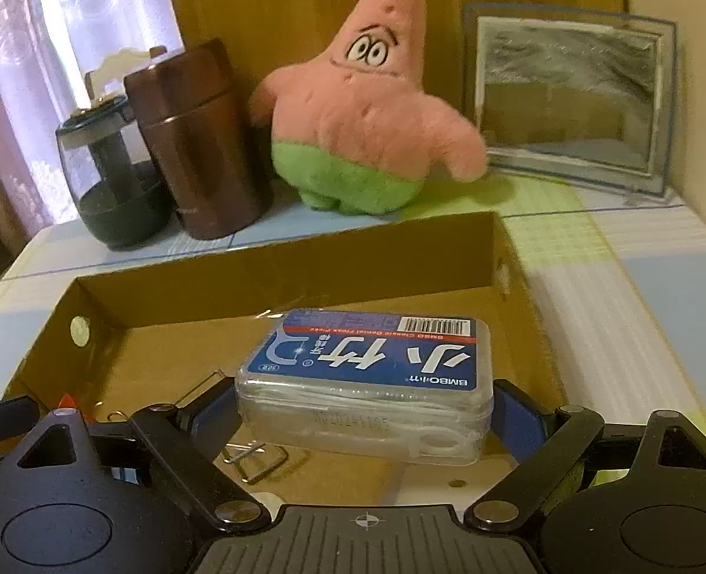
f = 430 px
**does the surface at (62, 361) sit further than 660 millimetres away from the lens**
No.

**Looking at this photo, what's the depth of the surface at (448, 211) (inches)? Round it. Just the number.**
15

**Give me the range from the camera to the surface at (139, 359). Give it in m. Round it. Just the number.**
0.32

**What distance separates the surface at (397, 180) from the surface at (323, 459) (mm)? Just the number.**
238

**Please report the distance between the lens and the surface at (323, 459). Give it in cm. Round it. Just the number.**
23

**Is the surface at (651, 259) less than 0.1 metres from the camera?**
No.

